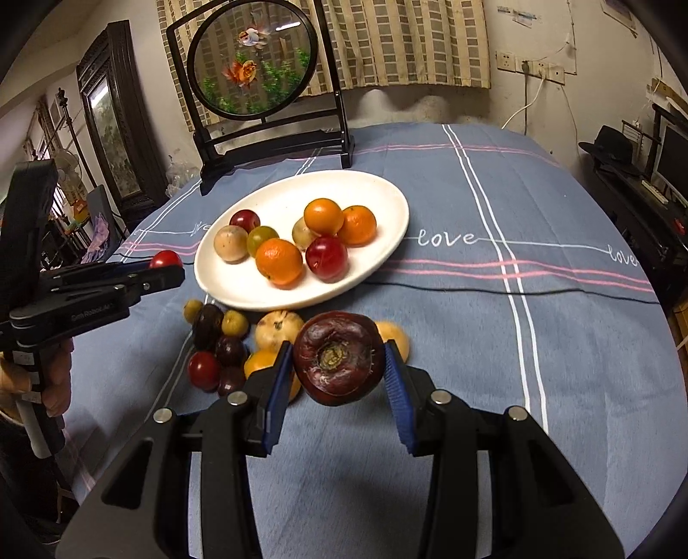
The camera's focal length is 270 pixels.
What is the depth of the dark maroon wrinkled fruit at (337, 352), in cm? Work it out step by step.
True span ≈ 4.0 cm
Opposite edges: (329, 312), (348, 402)
Apparent span = √((348 − 329)² + (402 − 312)²) = 92 px
Depth = focal length × true span ÷ apparent span = 270 × 4.0 ÷ 92 = 11.7 cm
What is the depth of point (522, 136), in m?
0.46
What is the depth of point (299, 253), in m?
0.24
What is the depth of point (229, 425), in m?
0.06
